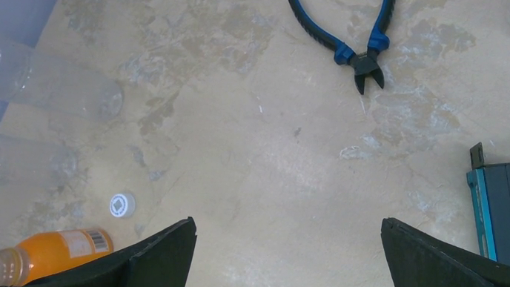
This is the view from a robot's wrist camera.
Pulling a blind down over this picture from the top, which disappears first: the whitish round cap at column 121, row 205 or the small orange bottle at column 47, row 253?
The whitish round cap

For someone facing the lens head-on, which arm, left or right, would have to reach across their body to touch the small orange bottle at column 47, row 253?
Left

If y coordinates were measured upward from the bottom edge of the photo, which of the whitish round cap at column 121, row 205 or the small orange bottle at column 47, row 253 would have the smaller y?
The small orange bottle

